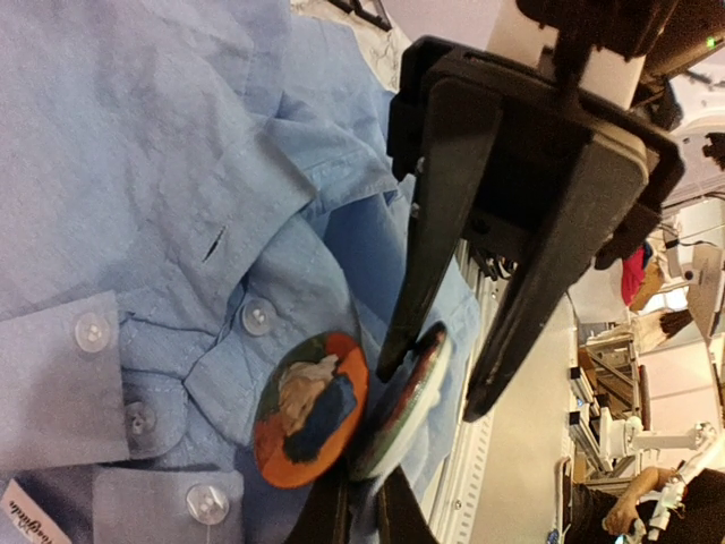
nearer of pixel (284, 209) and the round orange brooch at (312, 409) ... the round orange brooch at (312, 409)
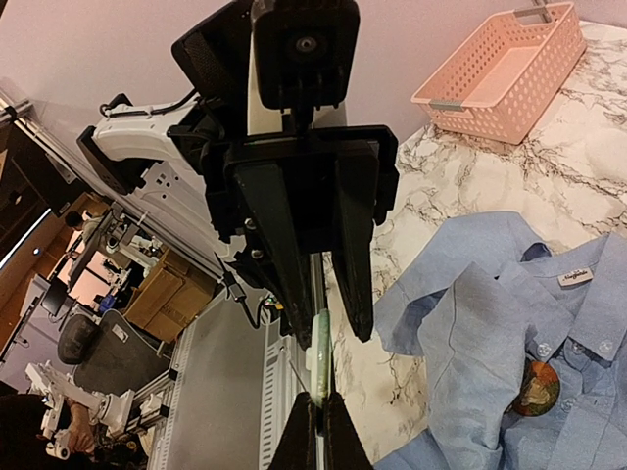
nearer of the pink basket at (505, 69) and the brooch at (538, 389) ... the brooch
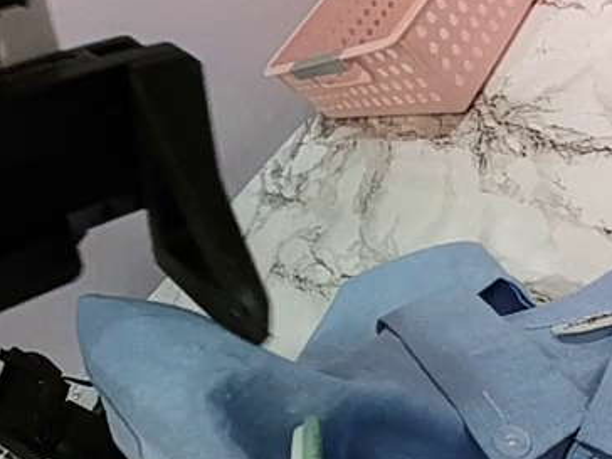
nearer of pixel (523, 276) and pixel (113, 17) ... pixel (523, 276)
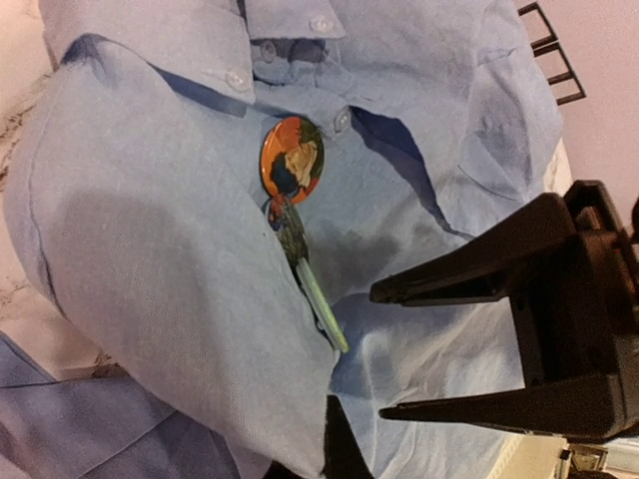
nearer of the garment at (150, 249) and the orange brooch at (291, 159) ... the garment
